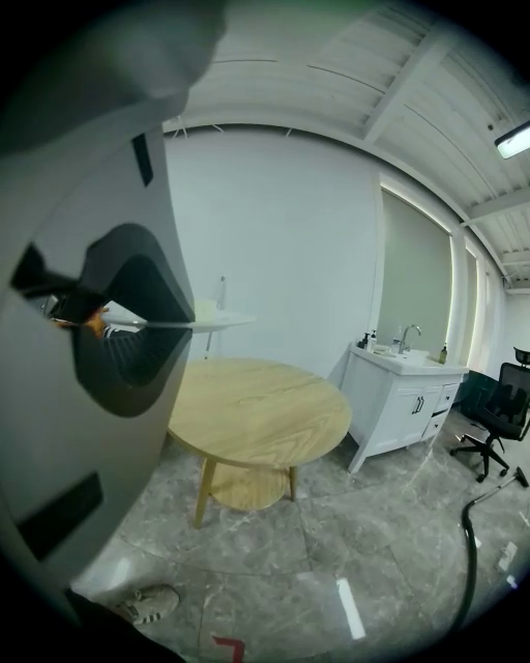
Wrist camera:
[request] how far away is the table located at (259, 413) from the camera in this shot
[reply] roughly 0.328 m
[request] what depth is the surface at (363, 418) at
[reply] roughly 0.813 m
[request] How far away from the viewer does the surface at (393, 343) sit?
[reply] roughly 1.056 m
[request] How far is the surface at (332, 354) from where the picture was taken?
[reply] roughly 1.099 m
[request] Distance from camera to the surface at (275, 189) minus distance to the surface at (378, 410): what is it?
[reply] roughly 0.240 m
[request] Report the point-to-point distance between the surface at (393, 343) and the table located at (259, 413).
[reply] roughly 1.267 m
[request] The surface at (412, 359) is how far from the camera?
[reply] roughly 0.976 m
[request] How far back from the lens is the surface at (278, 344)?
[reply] roughly 1.081 m
